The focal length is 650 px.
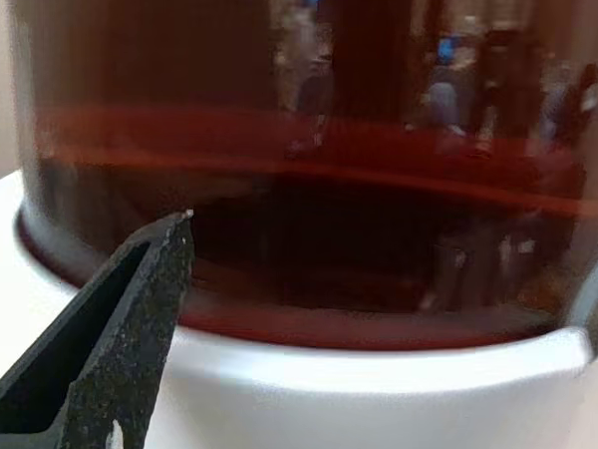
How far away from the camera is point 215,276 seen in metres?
0.153

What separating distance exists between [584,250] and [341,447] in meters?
0.082

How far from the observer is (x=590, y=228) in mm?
162

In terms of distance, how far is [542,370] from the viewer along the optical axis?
14.4 centimetres

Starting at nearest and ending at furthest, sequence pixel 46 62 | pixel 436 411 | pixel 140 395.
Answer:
1. pixel 140 395
2. pixel 436 411
3. pixel 46 62

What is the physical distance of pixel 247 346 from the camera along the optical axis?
0.485ft

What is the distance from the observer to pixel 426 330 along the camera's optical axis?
0.152m

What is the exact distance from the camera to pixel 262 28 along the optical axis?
133mm

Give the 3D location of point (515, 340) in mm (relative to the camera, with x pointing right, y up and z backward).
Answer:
(54, -29, -156)

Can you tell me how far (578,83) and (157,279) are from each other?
0.101 meters

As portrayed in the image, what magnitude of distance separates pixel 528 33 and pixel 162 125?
0.267 ft

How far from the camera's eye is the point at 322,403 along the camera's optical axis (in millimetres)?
135

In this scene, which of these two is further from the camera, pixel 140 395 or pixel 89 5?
pixel 89 5

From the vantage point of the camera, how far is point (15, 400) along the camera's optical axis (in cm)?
9.0

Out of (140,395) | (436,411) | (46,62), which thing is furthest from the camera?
(46,62)

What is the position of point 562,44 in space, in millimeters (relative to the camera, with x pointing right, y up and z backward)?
(58, 39, -138)

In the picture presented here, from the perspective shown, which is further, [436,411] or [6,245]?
[6,245]

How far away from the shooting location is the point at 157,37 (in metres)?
0.144

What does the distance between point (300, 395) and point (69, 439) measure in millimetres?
62

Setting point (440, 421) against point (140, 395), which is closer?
point (140, 395)

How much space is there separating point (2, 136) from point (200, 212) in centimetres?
103.9

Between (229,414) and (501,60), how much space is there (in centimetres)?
9.6

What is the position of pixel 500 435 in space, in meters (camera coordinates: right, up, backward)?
(0.047, -0.049, -0.145)
